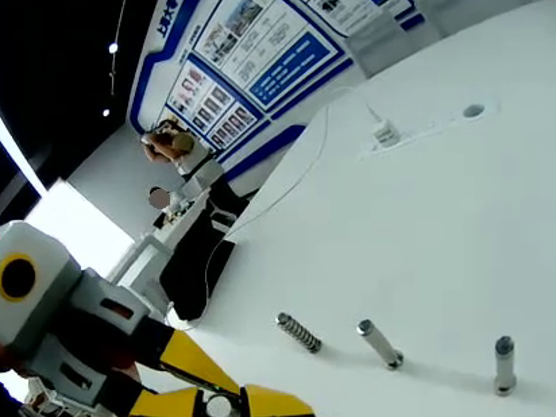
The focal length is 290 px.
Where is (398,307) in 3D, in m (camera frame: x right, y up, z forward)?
(0.114, -0.084, 0.234)

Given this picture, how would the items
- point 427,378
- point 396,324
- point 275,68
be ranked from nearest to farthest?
point 427,378, point 396,324, point 275,68

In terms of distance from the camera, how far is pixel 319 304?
0.318 m

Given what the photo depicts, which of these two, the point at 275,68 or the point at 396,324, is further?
the point at 275,68

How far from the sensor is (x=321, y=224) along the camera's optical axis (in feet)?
1.505

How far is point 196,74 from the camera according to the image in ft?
9.522

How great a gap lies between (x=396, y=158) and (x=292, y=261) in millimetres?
239

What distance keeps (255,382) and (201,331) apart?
227 mm

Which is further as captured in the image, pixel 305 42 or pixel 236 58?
pixel 236 58

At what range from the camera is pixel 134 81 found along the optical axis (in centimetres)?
344.4

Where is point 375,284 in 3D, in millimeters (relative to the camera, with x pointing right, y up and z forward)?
(104, -74, 278)

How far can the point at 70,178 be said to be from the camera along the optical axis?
12.353ft

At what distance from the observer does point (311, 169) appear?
69.4 centimetres

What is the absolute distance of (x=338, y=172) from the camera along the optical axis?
56.6 cm

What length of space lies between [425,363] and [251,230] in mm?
555

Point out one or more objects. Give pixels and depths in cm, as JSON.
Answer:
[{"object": "bare pin", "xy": [379, 343], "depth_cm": 17.5}]

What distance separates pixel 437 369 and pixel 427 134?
364mm

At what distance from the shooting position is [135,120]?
168.63 inches
